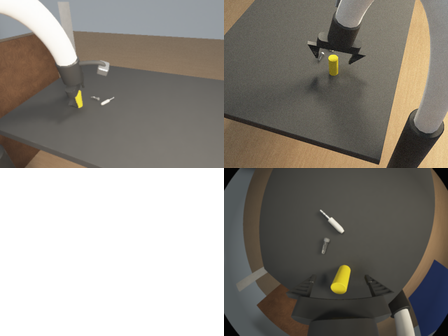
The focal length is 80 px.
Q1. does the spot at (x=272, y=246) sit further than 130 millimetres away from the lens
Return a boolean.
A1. True

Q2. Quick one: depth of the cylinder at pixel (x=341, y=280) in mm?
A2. 129 millimetres

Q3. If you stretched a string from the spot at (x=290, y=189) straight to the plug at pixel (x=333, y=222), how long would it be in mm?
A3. 175 millimetres

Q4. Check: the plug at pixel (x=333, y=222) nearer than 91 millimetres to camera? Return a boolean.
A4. False

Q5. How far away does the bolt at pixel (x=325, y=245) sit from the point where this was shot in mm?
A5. 166 millimetres

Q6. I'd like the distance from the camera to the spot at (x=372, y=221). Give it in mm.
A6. 135 millimetres

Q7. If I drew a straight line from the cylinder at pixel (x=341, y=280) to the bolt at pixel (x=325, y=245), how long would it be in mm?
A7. 79 millimetres

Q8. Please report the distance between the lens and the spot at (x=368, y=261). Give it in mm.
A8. 163 millimetres

